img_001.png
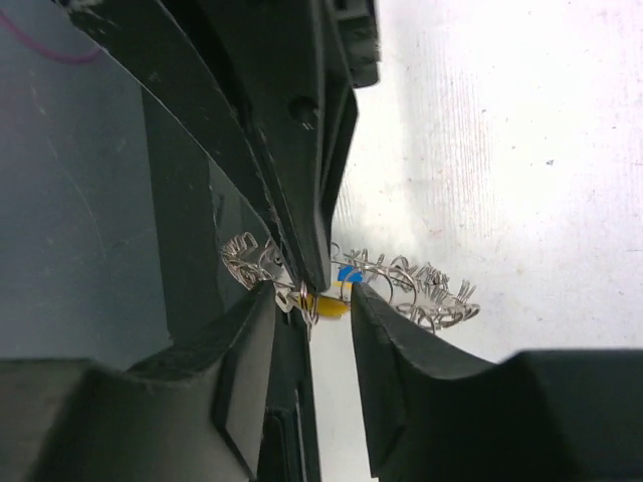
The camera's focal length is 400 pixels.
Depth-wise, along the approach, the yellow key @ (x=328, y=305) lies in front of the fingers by 0.6 centimeters.
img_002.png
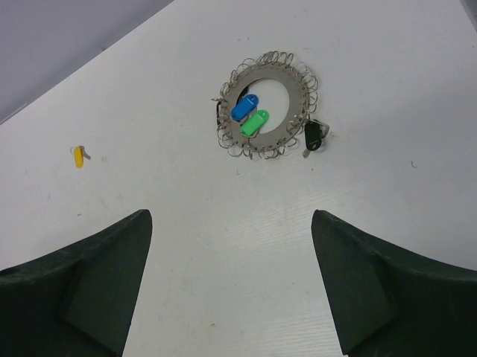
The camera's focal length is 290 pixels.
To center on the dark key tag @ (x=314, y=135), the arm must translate right.
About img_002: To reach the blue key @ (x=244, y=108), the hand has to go right.
